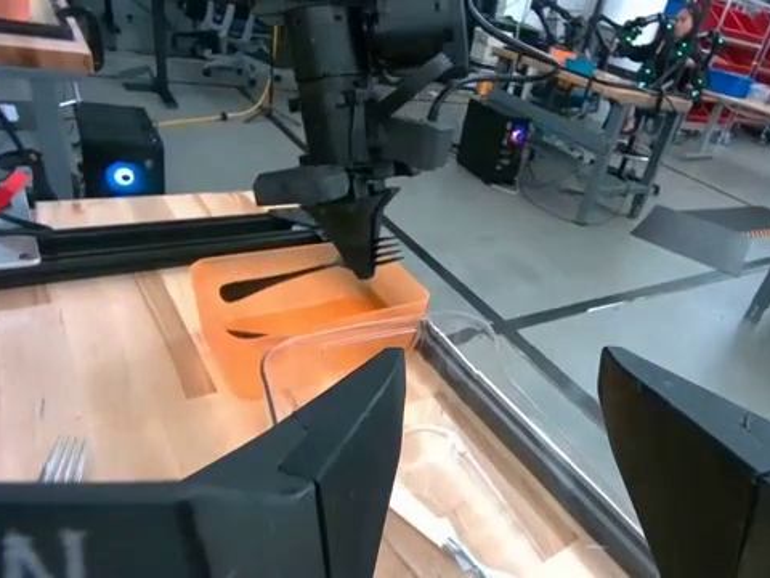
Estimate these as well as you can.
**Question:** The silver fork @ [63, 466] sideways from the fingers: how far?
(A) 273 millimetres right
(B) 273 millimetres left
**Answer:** B

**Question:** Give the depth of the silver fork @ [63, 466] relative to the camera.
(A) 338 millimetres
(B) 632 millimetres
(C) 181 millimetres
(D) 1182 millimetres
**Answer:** A

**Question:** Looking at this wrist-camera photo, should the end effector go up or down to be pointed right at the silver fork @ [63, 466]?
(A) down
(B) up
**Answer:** A

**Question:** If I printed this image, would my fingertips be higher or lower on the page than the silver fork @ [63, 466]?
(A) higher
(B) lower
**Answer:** A

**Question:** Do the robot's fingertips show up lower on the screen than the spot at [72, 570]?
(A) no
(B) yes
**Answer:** A

